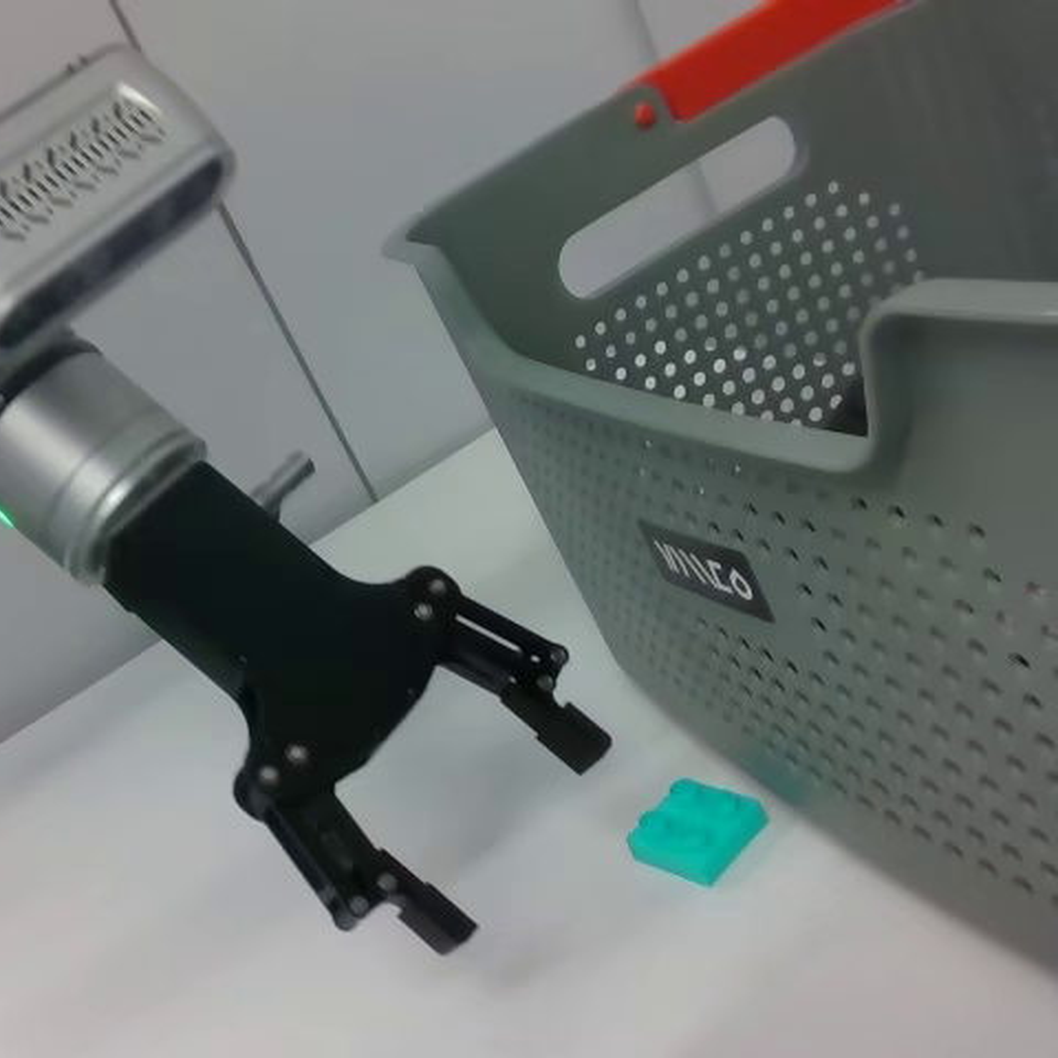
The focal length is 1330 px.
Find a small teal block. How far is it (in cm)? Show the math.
Pixel: (699, 834)
Edges: (662, 869), (730, 791)
Size in pixels = √((730 - 662)² + (869 - 791)²) = 103 px
Real size ≈ 3.3 cm
Distance = focal length × real size / size in pixels = 1330 × 3.3 / 103 = 42.6 cm
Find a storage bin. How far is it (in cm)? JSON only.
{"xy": [882, 552], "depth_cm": 27.4}
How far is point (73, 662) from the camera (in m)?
0.773
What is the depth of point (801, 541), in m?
0.299
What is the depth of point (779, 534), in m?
0.306
